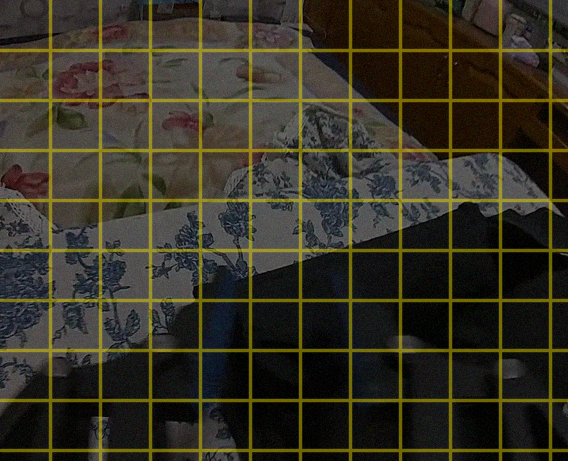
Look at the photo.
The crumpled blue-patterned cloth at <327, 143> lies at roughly 730 millimeters from the camera.
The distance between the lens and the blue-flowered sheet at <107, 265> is 188 millimeters.
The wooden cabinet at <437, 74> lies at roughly 1231 millimeters from the camera.
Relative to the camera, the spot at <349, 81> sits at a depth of 1066 millimeters.
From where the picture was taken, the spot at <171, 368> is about 75 millimeters away.
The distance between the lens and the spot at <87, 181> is 539 millimeters.
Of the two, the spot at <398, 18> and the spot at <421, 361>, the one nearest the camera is the spot at <421, 361>.
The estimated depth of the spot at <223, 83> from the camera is 856 millimeters.
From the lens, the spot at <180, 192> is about 580 millimeters away.
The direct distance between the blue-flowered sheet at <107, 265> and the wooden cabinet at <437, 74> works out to 1410 millimeters.
